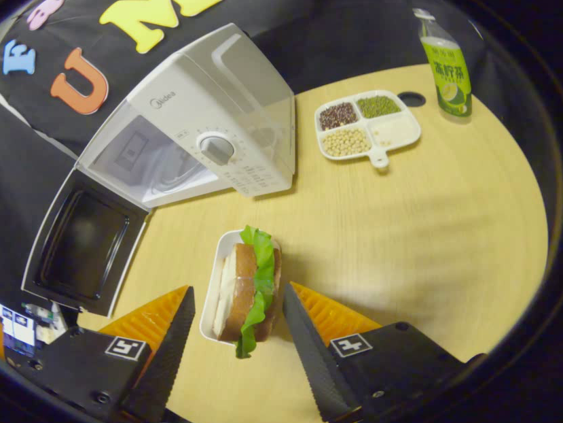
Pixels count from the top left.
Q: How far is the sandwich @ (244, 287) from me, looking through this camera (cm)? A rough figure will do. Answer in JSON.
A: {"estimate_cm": 12}
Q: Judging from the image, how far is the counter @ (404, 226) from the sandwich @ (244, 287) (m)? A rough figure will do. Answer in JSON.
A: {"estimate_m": 0.20}
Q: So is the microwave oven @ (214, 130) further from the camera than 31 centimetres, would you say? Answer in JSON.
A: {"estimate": false}
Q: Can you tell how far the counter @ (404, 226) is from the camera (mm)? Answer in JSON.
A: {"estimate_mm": 226}
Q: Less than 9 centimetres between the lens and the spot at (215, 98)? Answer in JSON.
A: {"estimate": false}
